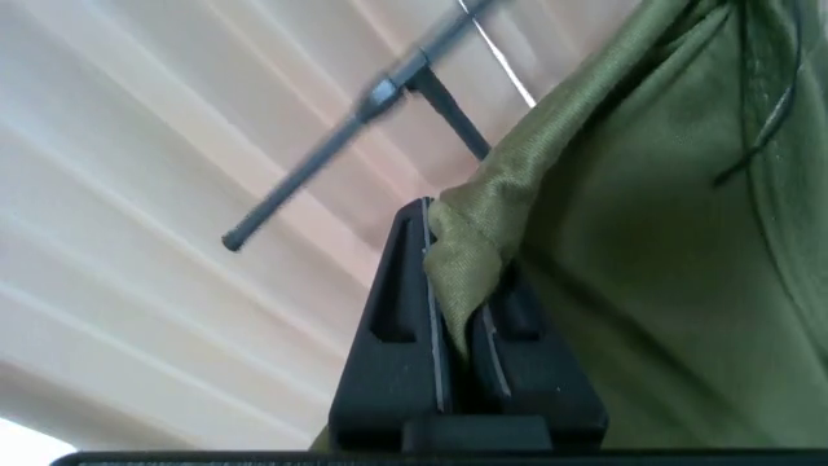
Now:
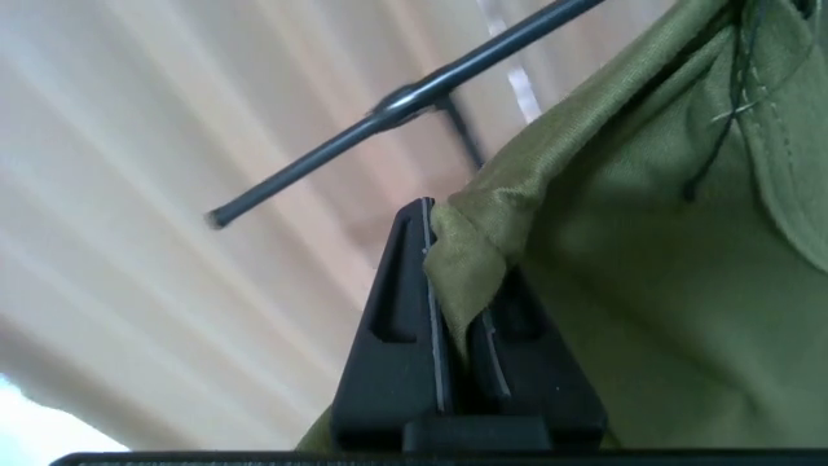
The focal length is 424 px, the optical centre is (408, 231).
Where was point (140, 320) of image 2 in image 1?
[175, 351]
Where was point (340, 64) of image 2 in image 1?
[322, 69]
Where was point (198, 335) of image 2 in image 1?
[232, 357]
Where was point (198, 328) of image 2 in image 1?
[231, 350]
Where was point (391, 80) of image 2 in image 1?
[373, 77]
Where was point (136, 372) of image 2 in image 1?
[180, 402]
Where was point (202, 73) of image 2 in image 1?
[192, 102]
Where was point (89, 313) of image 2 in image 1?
[127, 352]
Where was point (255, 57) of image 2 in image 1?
[240, 78]
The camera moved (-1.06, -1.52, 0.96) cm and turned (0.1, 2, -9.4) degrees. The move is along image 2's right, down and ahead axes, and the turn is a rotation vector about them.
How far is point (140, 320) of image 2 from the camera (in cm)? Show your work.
Same point in image 1: (175, 351)
Lens distortion: small
Without the rotation = (175, 351) rotated by (-0.1, -2, 9.4) degrees = (138, 313)
Disparity in y = 313 - 320 = -7 px, too small to triangulate
Depth by eye: about 93.8 cm
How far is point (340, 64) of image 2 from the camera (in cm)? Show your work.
Same point in image 1: (322, 69)
Lens distortion: small
Without the rotation = (322, 69) rotated by (-0.1, -2, 9.4) degrees = (334, 56)
Disparity in y = 56 - 64 = -8 px, too small to triangulate
Depth by eye: about 60.2 cm
